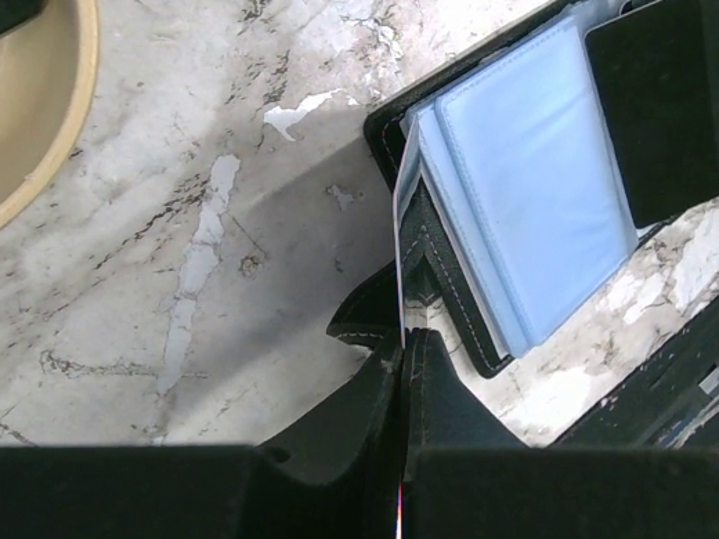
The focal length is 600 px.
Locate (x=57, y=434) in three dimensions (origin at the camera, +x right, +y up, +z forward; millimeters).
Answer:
(-71, -39, 153)

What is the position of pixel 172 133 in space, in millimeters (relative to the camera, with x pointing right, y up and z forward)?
(-41, 31, 140)

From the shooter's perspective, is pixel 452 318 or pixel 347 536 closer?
pixel 347 536

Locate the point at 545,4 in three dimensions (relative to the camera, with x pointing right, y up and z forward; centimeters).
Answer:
(5.5, 7.9, 17.1)

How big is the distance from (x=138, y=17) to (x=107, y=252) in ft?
0.168

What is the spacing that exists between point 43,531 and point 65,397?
12.9 cm

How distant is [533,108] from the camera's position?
173 mm

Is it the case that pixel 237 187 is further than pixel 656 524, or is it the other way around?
pixel 237 187

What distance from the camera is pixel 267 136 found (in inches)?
5.89

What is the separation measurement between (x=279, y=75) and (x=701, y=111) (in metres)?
0.134

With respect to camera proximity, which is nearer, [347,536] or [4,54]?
[347,536]

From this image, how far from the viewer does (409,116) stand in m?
0.158

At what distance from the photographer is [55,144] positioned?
4.89 inches

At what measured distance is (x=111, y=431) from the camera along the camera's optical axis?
0.159 meters

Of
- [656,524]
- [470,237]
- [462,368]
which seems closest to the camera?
[656,524]

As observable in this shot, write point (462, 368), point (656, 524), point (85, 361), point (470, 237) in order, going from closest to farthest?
point (656, 524), point (85, 361), point (470, 237), point (462, 368)

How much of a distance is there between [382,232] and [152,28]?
0.252 feet

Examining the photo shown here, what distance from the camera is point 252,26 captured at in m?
0.139

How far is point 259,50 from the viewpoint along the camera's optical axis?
14.2 centimetres

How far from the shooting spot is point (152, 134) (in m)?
0.139

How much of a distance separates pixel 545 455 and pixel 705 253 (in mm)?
268

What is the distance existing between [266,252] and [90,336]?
45 mm

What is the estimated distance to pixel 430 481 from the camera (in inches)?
1.28
